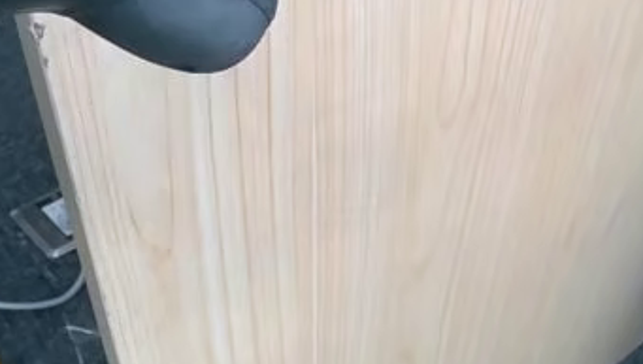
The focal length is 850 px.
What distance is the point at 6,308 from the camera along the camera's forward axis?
840mm

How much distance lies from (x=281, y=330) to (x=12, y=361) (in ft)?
1.479

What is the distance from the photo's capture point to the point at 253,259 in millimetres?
414

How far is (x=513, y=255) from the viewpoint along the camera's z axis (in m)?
0.587

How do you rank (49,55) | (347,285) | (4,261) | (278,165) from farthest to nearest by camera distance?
1. (4,261)
2. (347,285)
3. (278,165)
4. (49,55)

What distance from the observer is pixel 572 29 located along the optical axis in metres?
0.489

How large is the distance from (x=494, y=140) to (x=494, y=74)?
0.159ft

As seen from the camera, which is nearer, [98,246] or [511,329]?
[98,246]

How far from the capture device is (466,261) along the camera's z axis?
55.0 cm

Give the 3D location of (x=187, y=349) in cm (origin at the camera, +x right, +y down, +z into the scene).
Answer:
(-6.7, 8.4, 41.5)

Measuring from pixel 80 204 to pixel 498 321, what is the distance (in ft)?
1.268

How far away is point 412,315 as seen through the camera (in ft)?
1.778

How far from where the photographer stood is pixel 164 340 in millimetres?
401

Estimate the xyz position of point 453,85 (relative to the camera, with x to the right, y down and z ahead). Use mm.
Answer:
(68, -50, 446)

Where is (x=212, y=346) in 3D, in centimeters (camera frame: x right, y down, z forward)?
(-5.6, 8.4, 42.7)

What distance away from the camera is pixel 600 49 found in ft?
1.707

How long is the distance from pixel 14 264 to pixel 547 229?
1.843 ft

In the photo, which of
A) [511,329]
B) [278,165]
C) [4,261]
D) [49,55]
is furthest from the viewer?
[4,261]

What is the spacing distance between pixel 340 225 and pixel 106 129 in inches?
6.36

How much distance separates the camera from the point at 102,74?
1.005ft

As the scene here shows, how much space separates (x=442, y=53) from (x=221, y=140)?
0.424 feet

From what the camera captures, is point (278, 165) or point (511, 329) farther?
point (511, 329)
